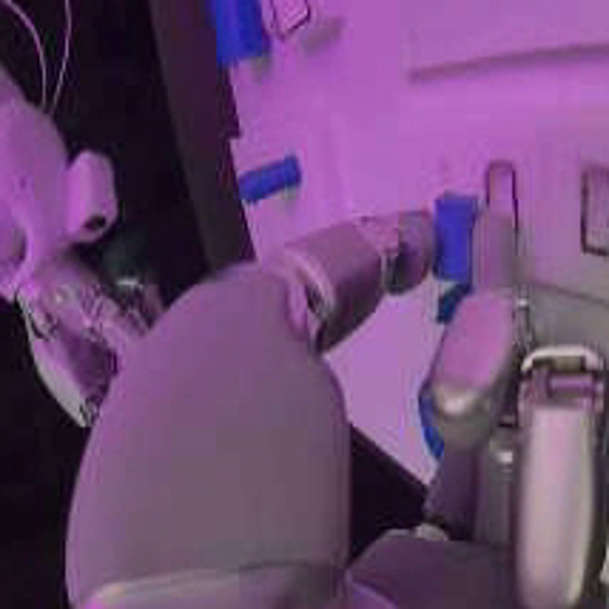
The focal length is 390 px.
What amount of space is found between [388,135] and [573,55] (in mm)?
100

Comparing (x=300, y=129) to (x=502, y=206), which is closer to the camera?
(x=502, y=206)

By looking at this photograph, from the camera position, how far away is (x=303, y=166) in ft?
0.885

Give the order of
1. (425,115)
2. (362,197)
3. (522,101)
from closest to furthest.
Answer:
(522,101) < (425,115) < (362,197)

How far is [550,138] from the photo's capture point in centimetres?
10.9

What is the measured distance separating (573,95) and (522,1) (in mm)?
30

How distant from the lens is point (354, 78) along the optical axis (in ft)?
0.630

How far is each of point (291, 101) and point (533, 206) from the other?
0.183 m

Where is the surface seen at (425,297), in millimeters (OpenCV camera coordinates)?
(67, -3, 209)

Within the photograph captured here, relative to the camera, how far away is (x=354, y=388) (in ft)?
1.088

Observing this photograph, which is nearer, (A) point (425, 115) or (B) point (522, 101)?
(B) point (522, 101)

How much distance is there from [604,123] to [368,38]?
4.62 inches

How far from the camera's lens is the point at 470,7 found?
114mm

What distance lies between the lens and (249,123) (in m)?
0.334

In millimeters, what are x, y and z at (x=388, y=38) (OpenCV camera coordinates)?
(34, -98, 160)

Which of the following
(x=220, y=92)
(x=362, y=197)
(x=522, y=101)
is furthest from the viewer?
(x=220, y=92)

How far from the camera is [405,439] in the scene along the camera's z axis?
0.289 meters

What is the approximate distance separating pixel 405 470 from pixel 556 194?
241 mm

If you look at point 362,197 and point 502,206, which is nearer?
point 502,206

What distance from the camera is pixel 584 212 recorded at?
106 mm

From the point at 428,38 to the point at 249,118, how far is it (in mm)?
221

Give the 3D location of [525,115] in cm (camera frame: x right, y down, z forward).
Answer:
(7.5, -5.5, 11.5)

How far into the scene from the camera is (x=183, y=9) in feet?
1.379
